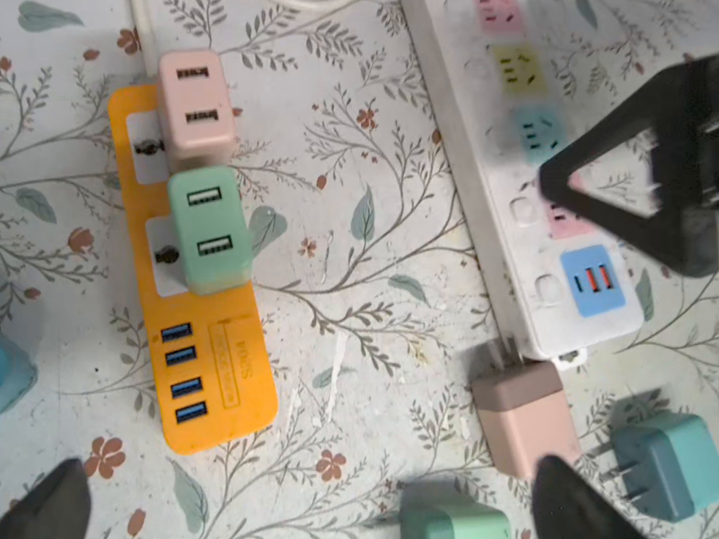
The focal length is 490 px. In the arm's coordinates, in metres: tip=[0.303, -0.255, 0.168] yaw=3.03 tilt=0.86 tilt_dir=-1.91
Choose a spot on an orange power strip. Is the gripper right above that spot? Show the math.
Orange power strip: pixel (214, 376)
Going straight down, the gripper lands at: (230, 444)
Offset right in the image ≈ -0.008 m
Offset up in the image ≈ 0.025 m
Image right, in the arm's axes = (cos(yaw), sin(yaw)) = (cos(3.03), sin(3.03)) = (-0.994, 0.111)
Image up, in the arm's axes = (-sin(yaw), cos(yaw)) = (-0.111, -0.994)
Move = offset right × image right + offset up × image up = -0.008 × (-0.994, 0.111) + 0.025 × (-0.111, -0.994) = (0.005, -0.026) m
Goal = tip + move = (0.303, -0.255) + (0.005, -0.026) = (0.308, -0.281) m
Distance to move = √(0.005² + (-0.026)²) = 0.026 m
Lined up (within 0.02 m)? 0.026 ≥ 0.02, so no
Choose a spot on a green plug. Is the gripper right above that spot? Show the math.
Green plug: pixel (209, 217)
Going straight down, the gripper lands at: (230, 444)
Offset right in the image ≈ -0.017 m
Offset up in the image ≈ 0.075 m
Image right, in the arm's axes = (cos(yaw), sin(yaw)) = (cos(3.03), sin(3.03)) = (-0.994, 0.111)
Image up, in the arm's axes = (-sin(yaw), cos(yaw)) = (-0.111, -0.994)
Move = offset right × image right + offset up × image up = -0.017 × (-0.994, 0.111) + 0.075 × (-0.111, -0.994) = (0.009, -0.076) m
Goal = tip + move = (0.303, -0.255) + (0.009, -0.076) = (0.312, -0.331) m
Distance to move = √(0.009² + (-0.076)²) = 0.077 m
Lined up (within 0.02 m)? 0.077 ≥ 0.02, so no
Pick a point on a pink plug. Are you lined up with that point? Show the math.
Pink plug: pixel (194, 96)
Going straight down, the gripper lands at: (230, 444)
Offset right in the image ≈ -0.026 m
Offset up in the image ≈ 0.122 m
Image right, in the arm's axes = (cos(yaw), sin(yaw)) = (cos(3.03), sin(3.03)) = (-0.994, 0.111)
Image up, in the arm's axes = (-sin(yaw), cos(yaw)) = (-0.111, -0.994)
Move = offset right × image right + offset up × image up = -0.026 × (-0.994, 0.111) + 0.122 × (-0.111, -0.994) = (0.012, -0.124) m
Goal = tip + move = (0.303, -0.255) + (0.012, -0.124) = (0.315, -0.379) m
Distance to move = √(0.012² + (-0.124)²) = 0.125 m
Lined up (within 0.02 m)? 0.125 ≥ 0.02, so no
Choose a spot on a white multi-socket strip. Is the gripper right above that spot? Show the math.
White multi-socket strip: pixel (565, 303)
Going straight down, the gripper lands at: (230, 444)
Offset right in the image ≈ 0.178 m
Offset up in the image ≈ 0.061 m
Image right, in the arm's axes = (cos(yaw), sin(yaw)) = (cos(3.03), sin(3.03)) = (-0.994, 0.111)
Image up, in the arm's axes = (-sin(yaw), cos(yaw)) = (-0.111, -0.994)
Move = offset right × image right + offset up × image up = 0.178 × (-0.994, 0.111) + 0.061 × (-0.111, -0.994) = (-0.184, -0.041) m
Goal = tip + move = (0.303, -0.255) + (-0.184, -0.041) = (0.119, -0.296) m
Distance to move = √((-0.184)² + (-0.041)²) = 0.189 m
Lined up (within 0.02 m)? 0.189 ≥ 0.02, so no
